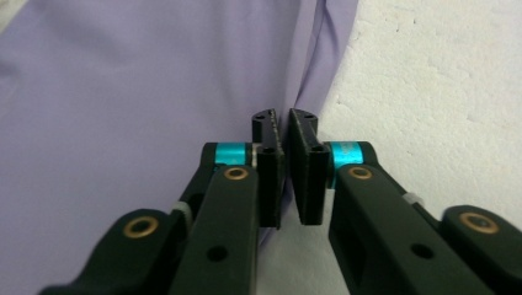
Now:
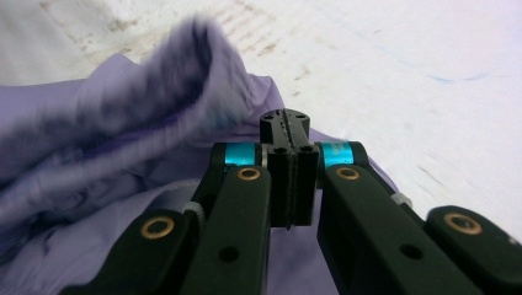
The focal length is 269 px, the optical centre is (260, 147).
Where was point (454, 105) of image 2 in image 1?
out of view
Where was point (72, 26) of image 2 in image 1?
out of view
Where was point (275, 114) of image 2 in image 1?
on the gripper
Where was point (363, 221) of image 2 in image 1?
on the gripper
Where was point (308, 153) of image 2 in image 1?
on the gripper
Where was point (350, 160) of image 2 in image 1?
on the gripper
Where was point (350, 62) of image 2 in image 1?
out of view
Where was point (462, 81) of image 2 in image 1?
out of view
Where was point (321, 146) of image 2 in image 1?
on the gripper
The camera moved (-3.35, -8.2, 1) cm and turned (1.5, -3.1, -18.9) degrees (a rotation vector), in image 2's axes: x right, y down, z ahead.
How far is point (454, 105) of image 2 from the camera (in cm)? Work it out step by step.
Same point in image 1: out of view, so can't triangulate
Estimated depth: about 16.7 cm
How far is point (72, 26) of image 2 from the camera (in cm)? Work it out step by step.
Same point in image 1: out of view, so can't triangulate
Estimated depth: about 20.8 cm
